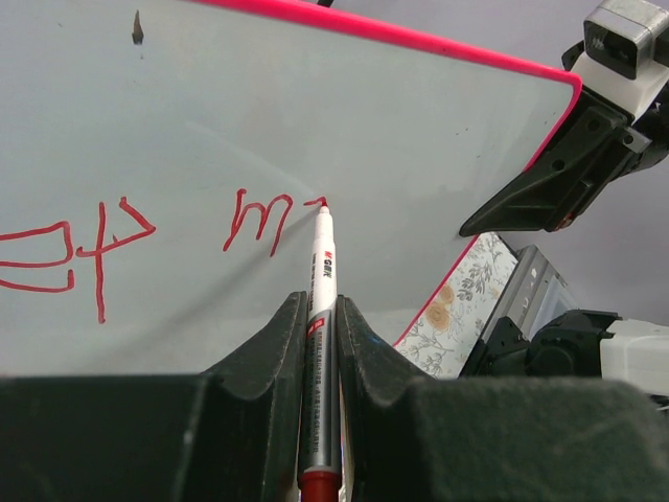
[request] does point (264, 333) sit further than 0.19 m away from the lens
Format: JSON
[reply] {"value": false}
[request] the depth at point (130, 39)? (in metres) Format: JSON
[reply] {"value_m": 0.105}
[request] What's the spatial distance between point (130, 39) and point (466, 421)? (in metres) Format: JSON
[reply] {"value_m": 0.118}
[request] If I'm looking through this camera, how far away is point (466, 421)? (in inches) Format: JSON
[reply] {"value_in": 1.2}
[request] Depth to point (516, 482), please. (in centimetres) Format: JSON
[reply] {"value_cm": 2.9}
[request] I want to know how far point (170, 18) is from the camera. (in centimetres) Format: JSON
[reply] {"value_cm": 10.7}
